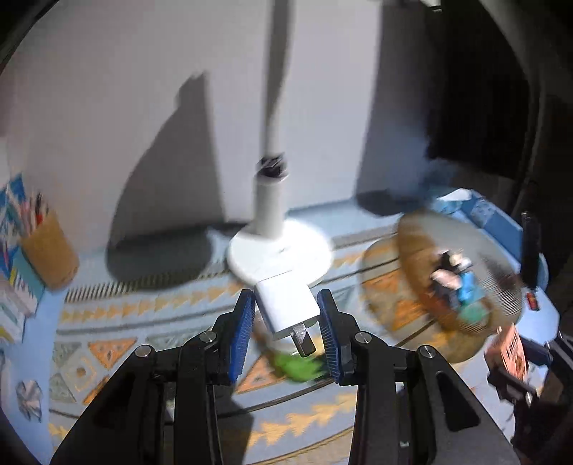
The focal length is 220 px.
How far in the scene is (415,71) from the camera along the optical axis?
305 mm

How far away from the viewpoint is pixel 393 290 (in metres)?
0.294

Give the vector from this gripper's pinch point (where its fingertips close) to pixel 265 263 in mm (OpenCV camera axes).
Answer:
(-26, 0, 173)

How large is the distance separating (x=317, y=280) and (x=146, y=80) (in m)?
0.373

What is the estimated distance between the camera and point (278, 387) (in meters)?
0.186

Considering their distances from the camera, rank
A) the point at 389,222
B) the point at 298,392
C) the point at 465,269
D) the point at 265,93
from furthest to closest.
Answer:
the point at 389,222 → the point at 465,269 → the point at 265,93 → the point at 298,392

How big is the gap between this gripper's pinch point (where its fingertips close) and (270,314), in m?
0.030

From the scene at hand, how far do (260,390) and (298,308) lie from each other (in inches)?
5.74

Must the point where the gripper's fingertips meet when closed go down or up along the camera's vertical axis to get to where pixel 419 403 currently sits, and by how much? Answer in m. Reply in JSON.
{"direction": "down", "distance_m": 0.020}

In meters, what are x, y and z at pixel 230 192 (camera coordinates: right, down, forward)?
(-0.090, -0.078, 0.359)

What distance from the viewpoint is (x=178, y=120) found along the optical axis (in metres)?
0.257

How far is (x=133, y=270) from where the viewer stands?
0.952ft

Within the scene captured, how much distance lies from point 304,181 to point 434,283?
28.3cm

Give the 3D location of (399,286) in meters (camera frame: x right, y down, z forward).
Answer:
(0.177, 0.074, 0.298)

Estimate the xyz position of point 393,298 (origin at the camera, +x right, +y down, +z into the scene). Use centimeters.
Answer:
(15.7, 8.6, 28.1)

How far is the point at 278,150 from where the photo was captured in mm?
272

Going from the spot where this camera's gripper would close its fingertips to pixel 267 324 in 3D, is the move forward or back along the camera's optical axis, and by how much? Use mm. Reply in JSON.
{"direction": "back", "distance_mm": 29}

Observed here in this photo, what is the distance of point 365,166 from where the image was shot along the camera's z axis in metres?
0.422

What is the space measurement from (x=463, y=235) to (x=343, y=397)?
0.383 meters

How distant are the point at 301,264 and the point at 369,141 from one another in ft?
0.935

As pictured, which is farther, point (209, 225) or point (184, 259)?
point (209, 225)

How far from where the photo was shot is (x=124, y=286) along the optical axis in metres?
0.264

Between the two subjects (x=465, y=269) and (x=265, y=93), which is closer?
(x=265, y=93)

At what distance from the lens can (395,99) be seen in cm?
34.1

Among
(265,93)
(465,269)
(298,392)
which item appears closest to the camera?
(298,392)

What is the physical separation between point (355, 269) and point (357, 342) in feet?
0.867

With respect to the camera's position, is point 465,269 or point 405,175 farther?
point 405,175
